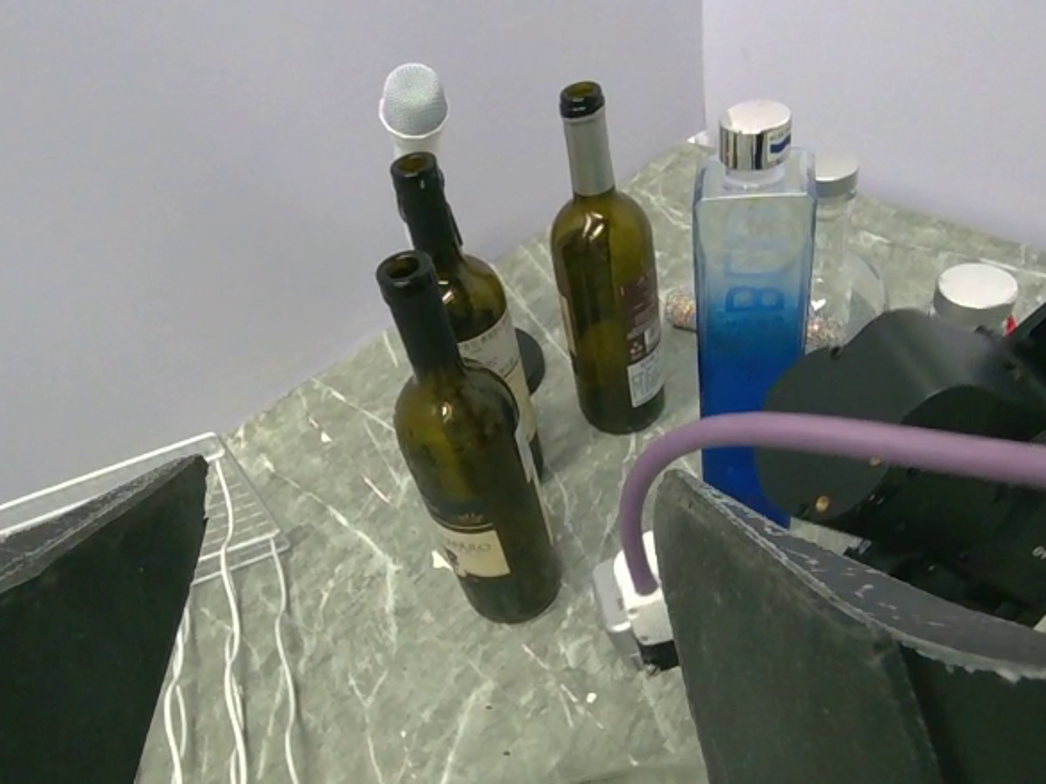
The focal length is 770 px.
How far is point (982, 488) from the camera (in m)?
0.222
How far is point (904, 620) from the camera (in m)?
0.081
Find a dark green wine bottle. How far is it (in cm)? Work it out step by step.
Position in the image: (459, 434)
Endpoints: (402, 453), (518, 421)
Apparent size = sqrt((518 - 402)**2 + (453 - 421)**2) = 120 px
Real size ~ 6.9 cm
Distance = focal length * real size / apparent size = 770 * 6.9 / 120 = 44.3 cm
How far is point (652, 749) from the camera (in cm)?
47.4
